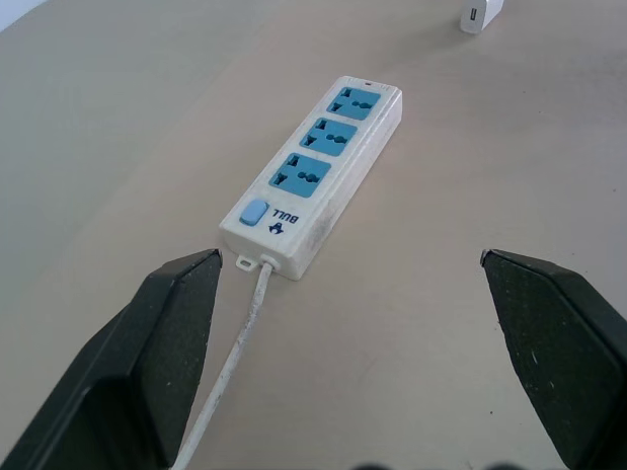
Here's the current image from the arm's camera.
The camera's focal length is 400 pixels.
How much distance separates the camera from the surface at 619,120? around 300 mm
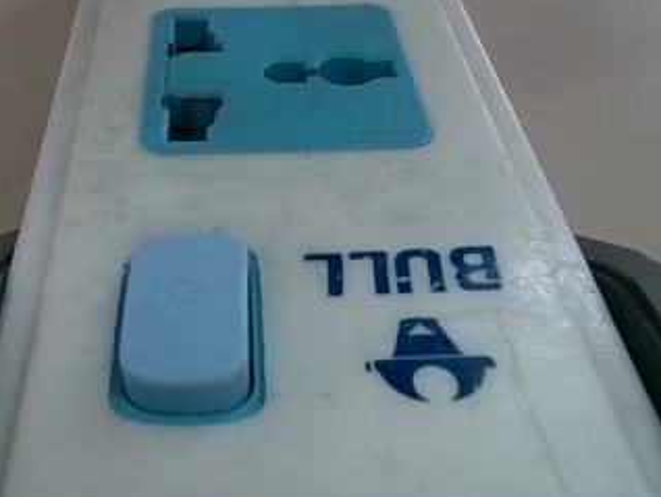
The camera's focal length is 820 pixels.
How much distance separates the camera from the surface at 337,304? around 72 mm
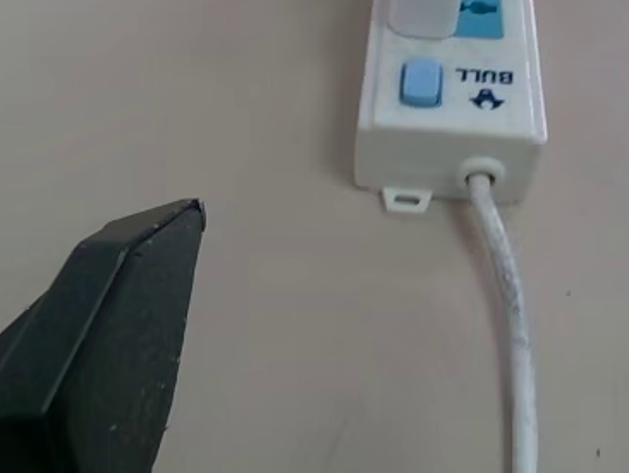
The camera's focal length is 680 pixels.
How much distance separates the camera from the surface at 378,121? around 191 mm
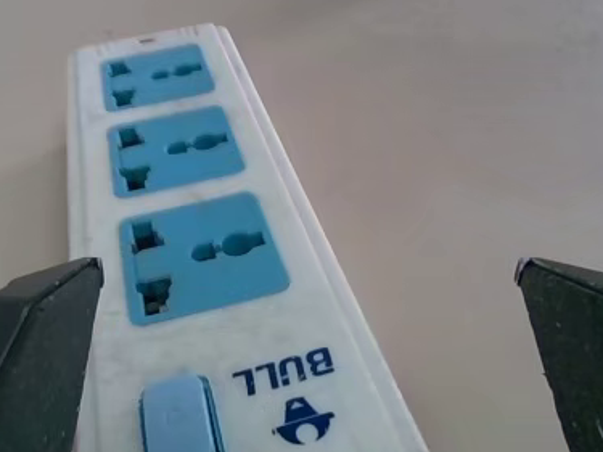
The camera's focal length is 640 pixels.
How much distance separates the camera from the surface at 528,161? around 212 mm
